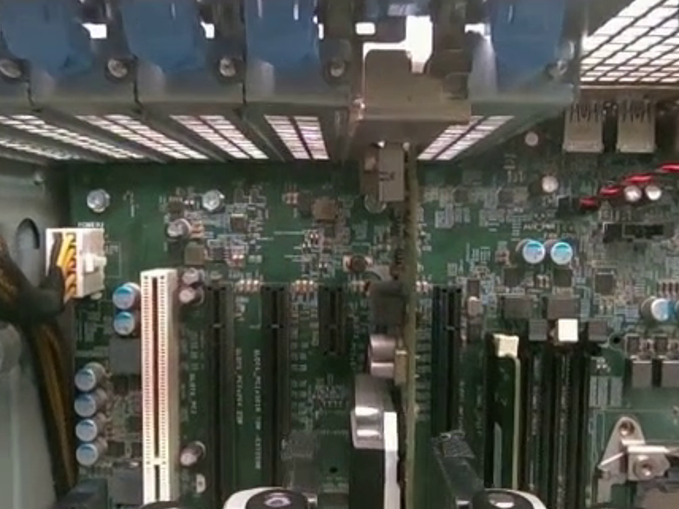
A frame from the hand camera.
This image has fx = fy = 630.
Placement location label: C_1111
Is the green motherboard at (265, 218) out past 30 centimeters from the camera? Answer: No.
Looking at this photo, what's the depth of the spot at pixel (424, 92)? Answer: Roughly 11.6 centimeters.
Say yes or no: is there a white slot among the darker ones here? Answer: Yes, there is.
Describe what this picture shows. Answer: It shows the inside of a computer case, with a green circuit board, expansion slots, an upright card and gripper fingertips at the bottom edge.
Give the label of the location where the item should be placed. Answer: C_1111
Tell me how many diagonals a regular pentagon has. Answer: A regular pentagon has five diagonals.
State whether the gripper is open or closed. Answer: The gripper is open.
